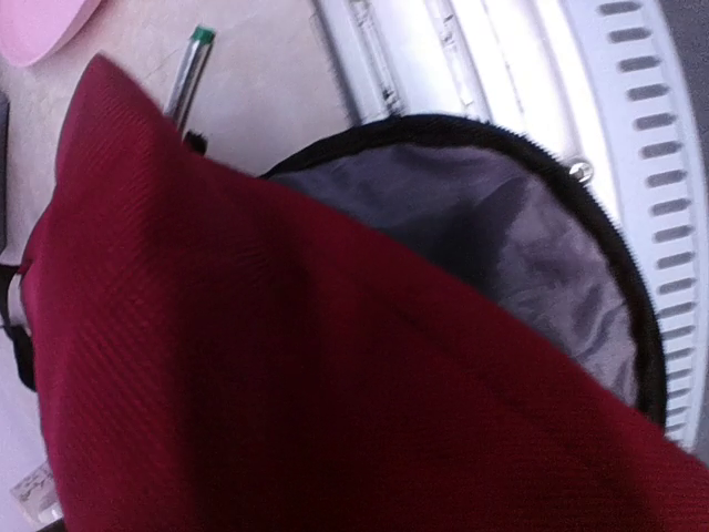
how far apart the spot at pixel 407,72 and the spot at pixel 557,284
(in centimeters) Reply in plain English.
Measured point to point, the spot at pixel 407,72 and the spot at pixel 557,284 are 9.7 cm apart.

At what distance from the camera does the spot at pixel 557,284 appear? (in centimeters) Reply in plain English.
In this image, the depth of the spot at pixel 557,284 is roughly 13.2 cm.

Can you see whether the spot at pixel 369,51 or the spot at pixel 618,98 is farther from the camera? Reply in plain English.
As for the spot at pixel 369,51 and the spot at pixel 618,98, the farther away is the spot at pixel 369,51.

